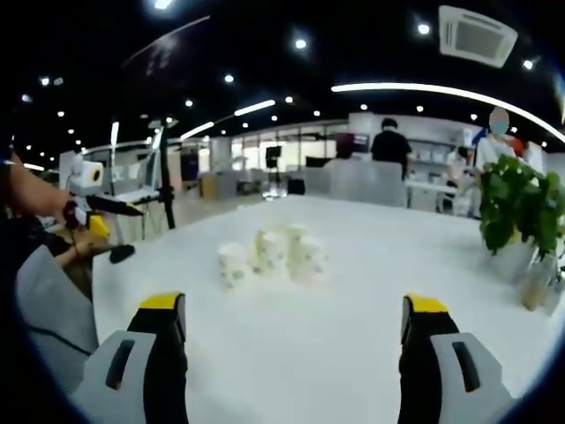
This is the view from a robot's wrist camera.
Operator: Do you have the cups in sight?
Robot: yes
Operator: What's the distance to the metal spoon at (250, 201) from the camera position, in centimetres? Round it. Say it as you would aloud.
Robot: can't see any metal spoon
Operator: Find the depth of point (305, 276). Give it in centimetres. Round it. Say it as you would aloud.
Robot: thirty-three centimetres
